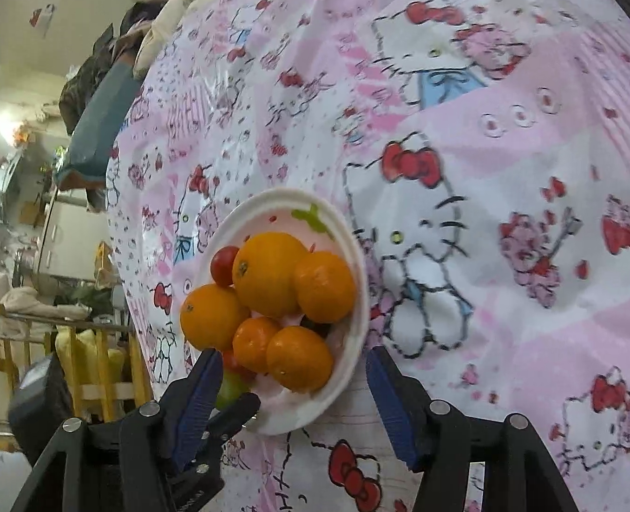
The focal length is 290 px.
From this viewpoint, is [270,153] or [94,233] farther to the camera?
[94,233]

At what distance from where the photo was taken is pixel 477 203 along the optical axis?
13.8cm

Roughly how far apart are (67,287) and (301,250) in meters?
2.478

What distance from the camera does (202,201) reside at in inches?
12.58

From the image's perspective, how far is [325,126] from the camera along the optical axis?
0.224 metres

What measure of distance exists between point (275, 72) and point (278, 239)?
0.691ft

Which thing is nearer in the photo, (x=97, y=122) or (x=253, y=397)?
(x=253, y=397)

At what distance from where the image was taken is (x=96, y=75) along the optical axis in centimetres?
52.4

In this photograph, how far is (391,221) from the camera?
0.168 metres

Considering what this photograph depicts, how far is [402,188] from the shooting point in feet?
0.549

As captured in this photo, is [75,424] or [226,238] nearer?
[75,424]

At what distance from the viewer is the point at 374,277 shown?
175 mm

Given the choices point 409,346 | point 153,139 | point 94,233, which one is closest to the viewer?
point 409,346

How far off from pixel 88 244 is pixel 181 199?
2331mm

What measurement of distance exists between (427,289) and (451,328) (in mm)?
25

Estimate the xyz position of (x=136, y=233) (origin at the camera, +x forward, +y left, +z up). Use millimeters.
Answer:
(439, 315, 46)

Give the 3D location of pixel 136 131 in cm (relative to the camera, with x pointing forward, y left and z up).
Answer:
(42.0, 32.1, 23.9)

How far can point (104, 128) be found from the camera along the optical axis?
1.438ft

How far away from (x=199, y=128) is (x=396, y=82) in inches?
12.63

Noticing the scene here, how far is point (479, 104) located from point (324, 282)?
5.88 inches

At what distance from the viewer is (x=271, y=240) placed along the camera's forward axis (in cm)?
19.6

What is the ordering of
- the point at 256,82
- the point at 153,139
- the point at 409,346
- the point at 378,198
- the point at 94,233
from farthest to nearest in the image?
the point at 94,233, the point at 153,139, the point at 256,82, the point at 378,198, the point at 409,346

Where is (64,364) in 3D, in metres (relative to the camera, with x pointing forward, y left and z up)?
(1.271, 1.683, -0.695)
